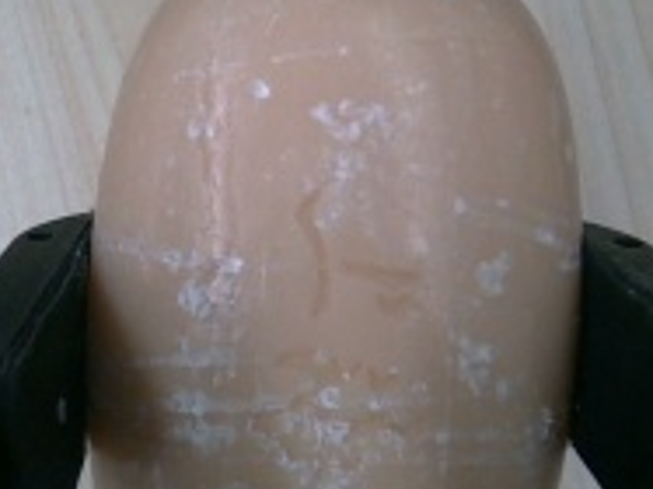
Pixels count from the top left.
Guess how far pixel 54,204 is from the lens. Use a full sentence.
From the viewpoint of this photo, pixel 54,204 is 19.7 cm away.
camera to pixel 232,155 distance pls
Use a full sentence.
Pixel 232,155 appears at a camera distance of 7.3 cm.
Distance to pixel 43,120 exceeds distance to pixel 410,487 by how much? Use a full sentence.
Relative to pixel 410,487, pixel 43,120 is further back by 12.6 cm.
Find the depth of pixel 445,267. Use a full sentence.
In this image, the depth of pixel 445,267 is roughly 7.4 cm.
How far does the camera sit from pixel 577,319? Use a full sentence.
From the viewpoint of this photo, pixel 577,319 is 8.7 cm away.
